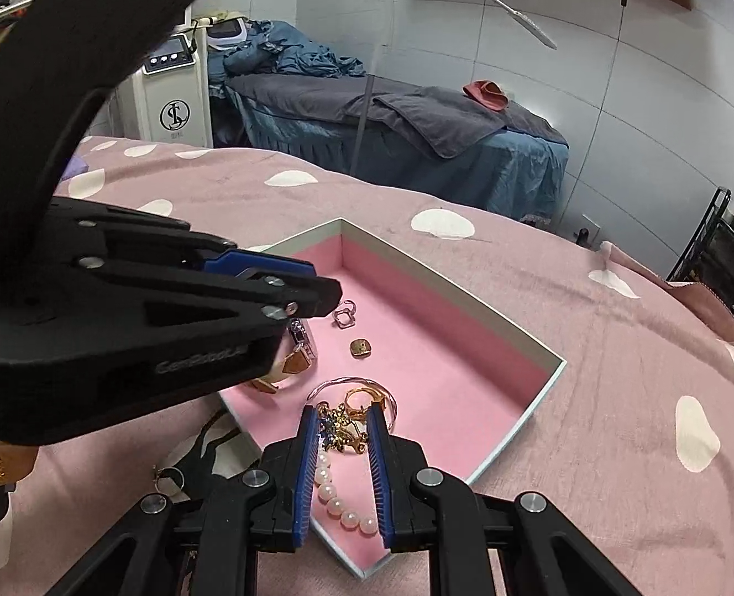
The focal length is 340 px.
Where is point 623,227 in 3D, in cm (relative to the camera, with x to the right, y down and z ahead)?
(93.0, -27.4, 95.1)

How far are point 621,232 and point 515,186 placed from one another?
1.875 feet

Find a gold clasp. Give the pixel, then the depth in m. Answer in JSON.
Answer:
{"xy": [362, 391], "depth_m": 0.204}

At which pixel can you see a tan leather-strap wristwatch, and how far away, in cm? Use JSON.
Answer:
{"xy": [292, 361], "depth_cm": 19.4}

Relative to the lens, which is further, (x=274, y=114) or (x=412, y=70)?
(x=412, y=70)

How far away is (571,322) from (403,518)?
0.25 metres

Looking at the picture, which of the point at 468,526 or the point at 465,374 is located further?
the point at 465,374

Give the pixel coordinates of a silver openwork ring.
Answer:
[345,317]

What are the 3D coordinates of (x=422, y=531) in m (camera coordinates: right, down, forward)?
(0.013, 0.052, 0.062)

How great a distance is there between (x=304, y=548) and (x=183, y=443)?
9.6 centimetres

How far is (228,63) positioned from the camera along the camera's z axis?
1.40 m

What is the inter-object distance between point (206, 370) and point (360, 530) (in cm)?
12.2

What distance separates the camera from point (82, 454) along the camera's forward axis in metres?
0.14

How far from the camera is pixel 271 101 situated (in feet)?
3.94

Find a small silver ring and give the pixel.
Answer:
[171,475]

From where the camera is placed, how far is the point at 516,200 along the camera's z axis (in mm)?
825

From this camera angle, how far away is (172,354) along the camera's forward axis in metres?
0.06

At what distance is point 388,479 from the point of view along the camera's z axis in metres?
0.08

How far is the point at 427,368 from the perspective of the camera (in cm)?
21.9

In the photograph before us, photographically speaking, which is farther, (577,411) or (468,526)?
(577,411)

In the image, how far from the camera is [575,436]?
6.85 inches
